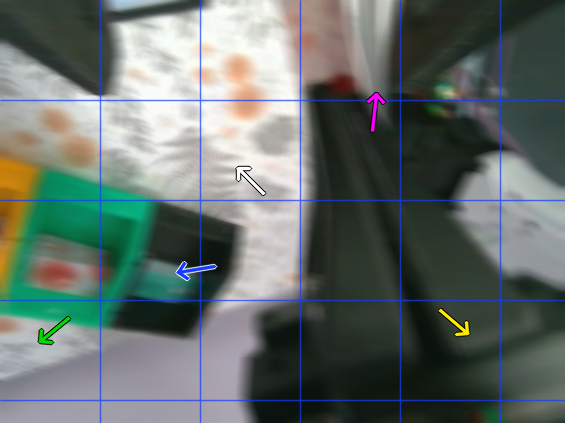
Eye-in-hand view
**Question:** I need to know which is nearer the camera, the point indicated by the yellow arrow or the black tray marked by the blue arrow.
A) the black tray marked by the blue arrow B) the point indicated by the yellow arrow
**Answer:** B)

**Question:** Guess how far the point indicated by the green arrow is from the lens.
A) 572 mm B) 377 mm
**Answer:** A)

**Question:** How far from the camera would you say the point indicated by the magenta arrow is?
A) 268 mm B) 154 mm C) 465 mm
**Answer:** C)

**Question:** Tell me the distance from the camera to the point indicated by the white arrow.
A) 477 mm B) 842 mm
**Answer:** A)

